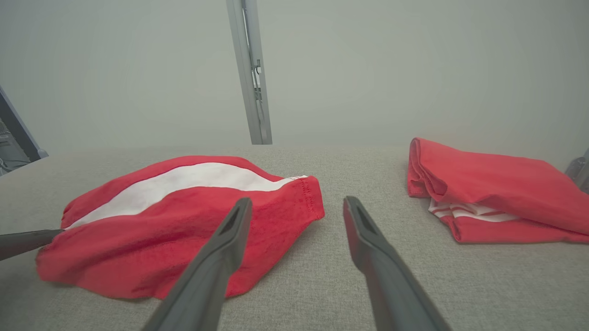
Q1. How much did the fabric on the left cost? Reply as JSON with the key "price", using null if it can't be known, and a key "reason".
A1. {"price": null, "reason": "The photo doesn't show what it cost."}

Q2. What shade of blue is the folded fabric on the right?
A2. It's red, not blue.

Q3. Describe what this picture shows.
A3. Two red-and-white pieces of fabric, one loosely bunched on the left and one folded on the right, lie on a grey surface in front of a gripper's two dark fingers.

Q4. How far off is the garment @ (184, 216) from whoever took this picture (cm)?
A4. Estimated at 18.4 centimeters.

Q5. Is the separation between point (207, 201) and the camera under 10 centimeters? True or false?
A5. false

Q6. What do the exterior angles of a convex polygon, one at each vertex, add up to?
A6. They add up to 360 degrees.

